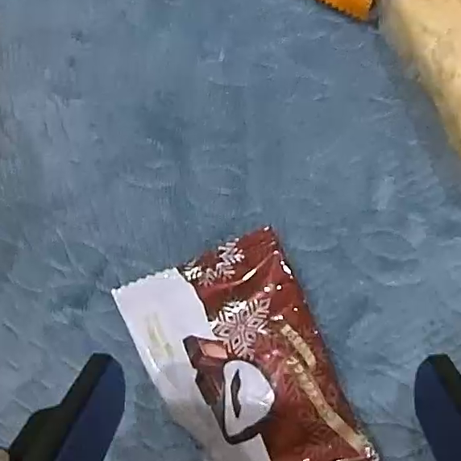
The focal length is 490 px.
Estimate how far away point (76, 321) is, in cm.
15.6
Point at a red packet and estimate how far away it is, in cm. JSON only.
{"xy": [225, 335], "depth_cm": 14.0}
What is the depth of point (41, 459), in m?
0.074
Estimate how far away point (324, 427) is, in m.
0.130
